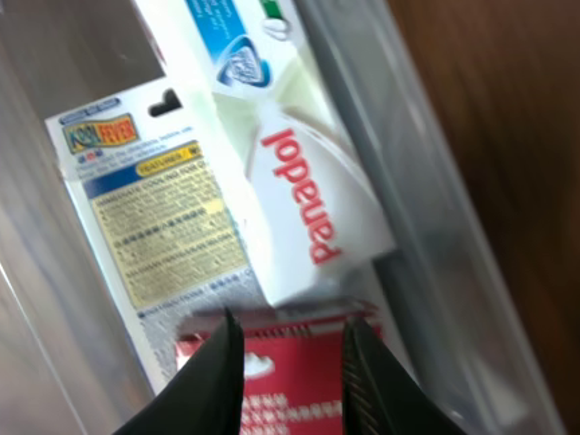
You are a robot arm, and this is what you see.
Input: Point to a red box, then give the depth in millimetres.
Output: (x=285, y=381), 139 millimeters
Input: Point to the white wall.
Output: I don't see any white wall in this image.
